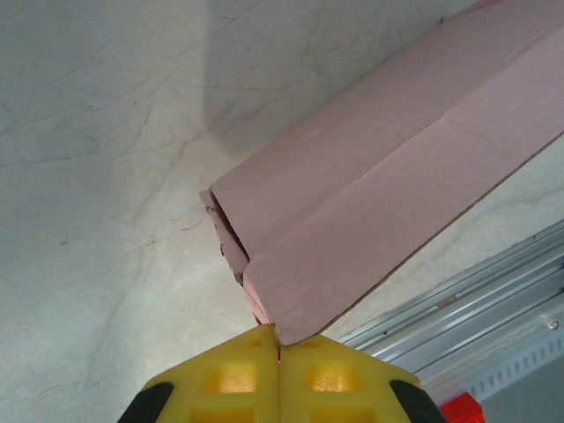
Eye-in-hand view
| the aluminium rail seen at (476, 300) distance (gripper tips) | 302 millimeters |
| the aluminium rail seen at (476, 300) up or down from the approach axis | down |
